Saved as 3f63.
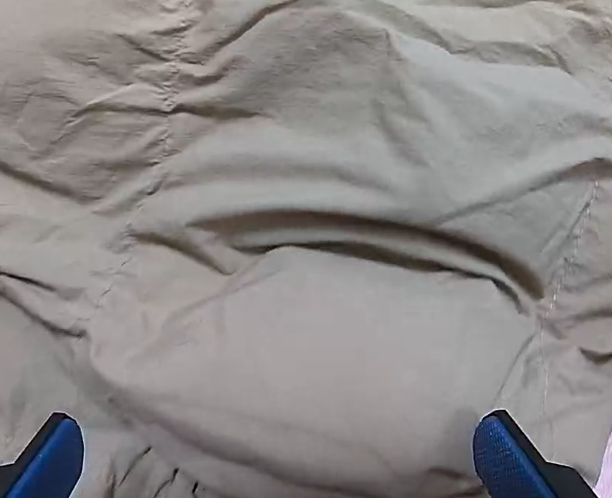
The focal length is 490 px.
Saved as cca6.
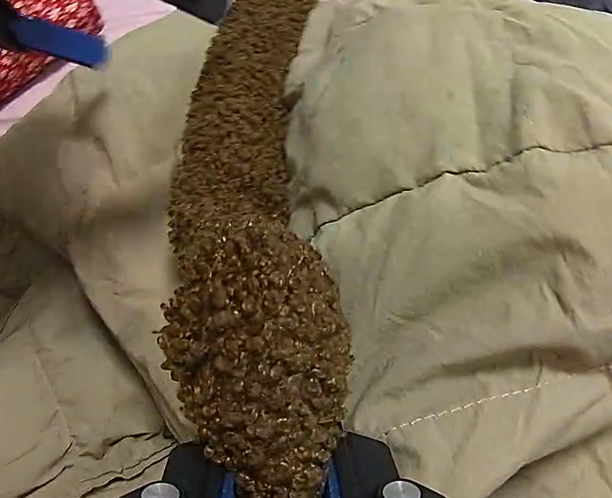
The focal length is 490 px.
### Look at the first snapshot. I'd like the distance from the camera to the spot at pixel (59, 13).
Approx. 0.133 m

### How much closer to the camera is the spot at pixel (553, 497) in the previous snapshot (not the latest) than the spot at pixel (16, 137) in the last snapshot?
0.201 m

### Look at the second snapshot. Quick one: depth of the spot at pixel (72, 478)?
Approx. 0.208 m

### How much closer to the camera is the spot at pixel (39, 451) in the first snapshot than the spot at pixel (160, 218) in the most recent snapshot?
0.142 m

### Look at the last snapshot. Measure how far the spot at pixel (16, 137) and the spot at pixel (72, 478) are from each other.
Approx. 0.214 m

